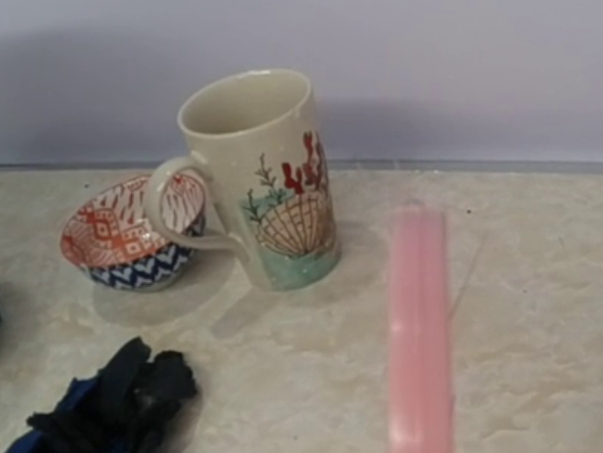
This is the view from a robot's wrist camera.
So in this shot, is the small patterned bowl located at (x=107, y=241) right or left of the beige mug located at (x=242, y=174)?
left
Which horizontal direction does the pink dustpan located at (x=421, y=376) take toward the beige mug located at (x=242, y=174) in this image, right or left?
left
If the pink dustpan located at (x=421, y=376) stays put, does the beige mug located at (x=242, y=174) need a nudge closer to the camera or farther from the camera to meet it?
closer
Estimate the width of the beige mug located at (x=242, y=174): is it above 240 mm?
No
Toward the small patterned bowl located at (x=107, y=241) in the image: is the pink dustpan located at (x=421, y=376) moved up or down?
up
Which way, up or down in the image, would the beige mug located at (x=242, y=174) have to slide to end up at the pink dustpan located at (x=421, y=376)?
down
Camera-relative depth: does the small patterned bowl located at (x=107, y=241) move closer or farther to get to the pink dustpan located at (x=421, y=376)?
closer
